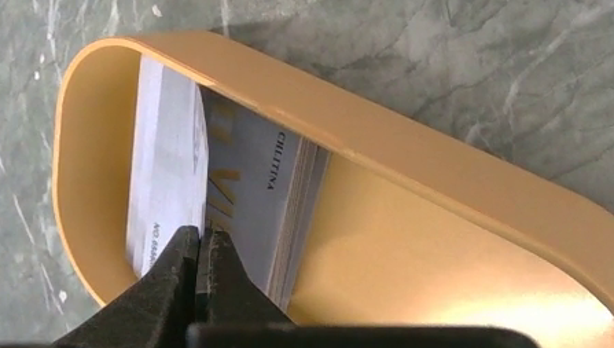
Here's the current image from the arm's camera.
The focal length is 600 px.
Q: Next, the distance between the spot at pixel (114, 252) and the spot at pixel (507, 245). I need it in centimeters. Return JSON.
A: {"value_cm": 14.0}
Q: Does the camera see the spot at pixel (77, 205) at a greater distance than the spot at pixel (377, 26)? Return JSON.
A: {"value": true}
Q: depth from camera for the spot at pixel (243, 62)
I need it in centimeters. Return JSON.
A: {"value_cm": 17.2}
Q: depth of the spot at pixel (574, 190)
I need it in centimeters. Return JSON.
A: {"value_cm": 15.6}
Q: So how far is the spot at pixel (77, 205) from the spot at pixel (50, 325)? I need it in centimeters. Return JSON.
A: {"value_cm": 15.4}
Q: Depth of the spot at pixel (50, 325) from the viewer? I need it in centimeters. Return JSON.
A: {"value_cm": 33.3}
